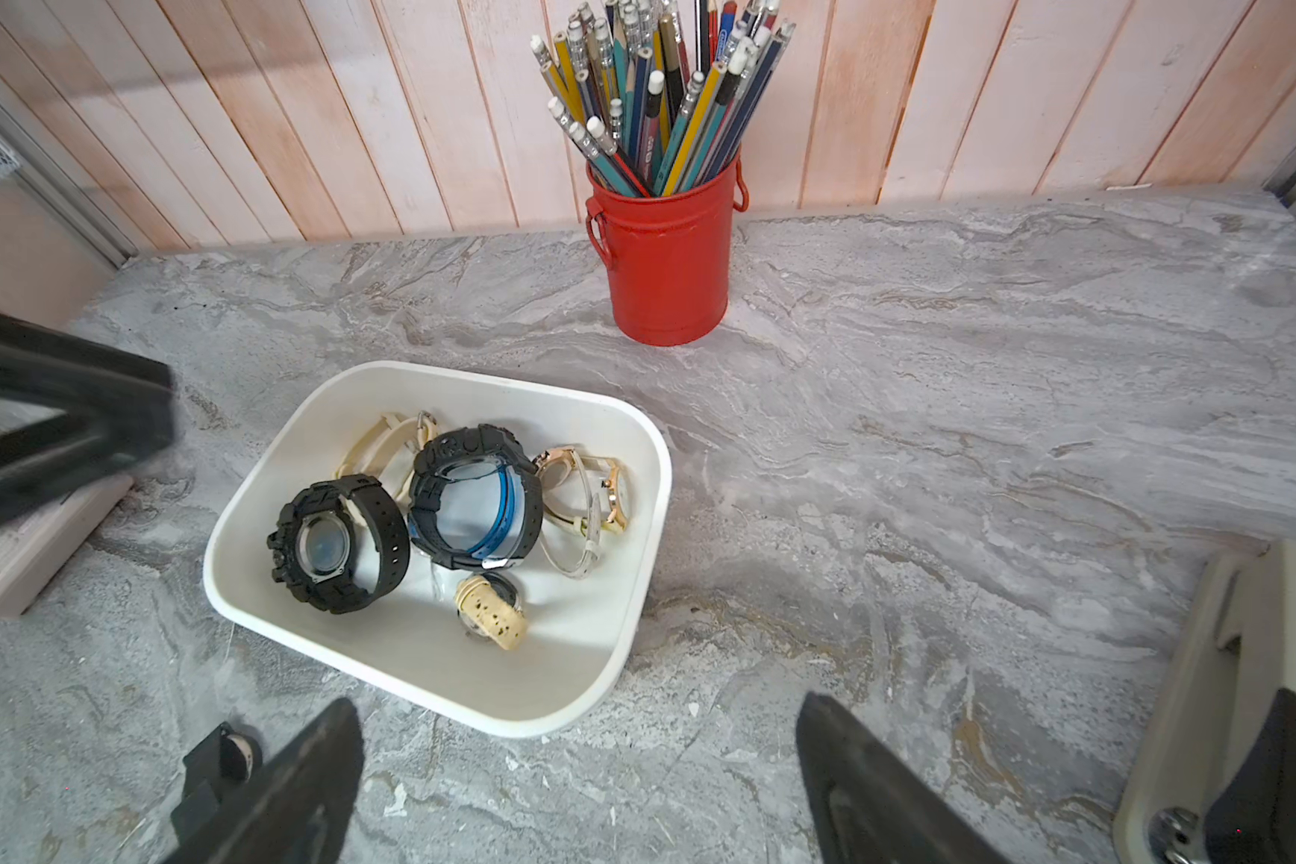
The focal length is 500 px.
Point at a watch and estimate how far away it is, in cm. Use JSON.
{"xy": [313, 539], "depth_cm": 29.7}
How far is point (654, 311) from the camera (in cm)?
36.2
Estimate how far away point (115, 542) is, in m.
0.392
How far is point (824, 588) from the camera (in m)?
0.272
